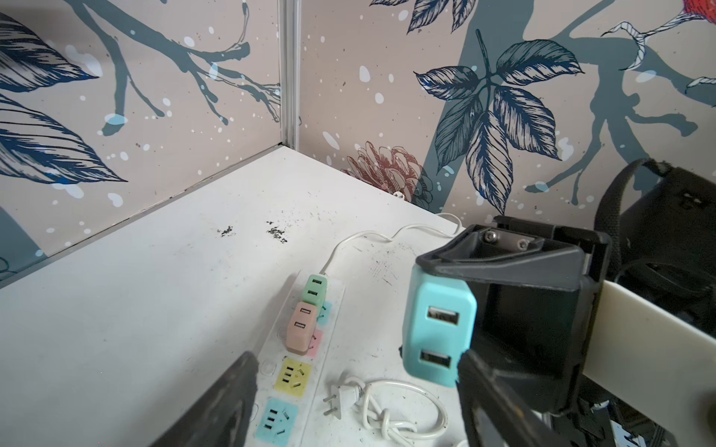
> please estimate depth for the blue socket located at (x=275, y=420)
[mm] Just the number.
264
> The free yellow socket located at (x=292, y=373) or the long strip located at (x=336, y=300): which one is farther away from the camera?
long strip
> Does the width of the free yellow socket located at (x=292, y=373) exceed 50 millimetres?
No
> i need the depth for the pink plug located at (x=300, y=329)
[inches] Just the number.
11.4
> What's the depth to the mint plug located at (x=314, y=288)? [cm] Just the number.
33.3
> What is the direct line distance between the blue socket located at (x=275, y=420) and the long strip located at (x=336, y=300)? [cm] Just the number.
15.1
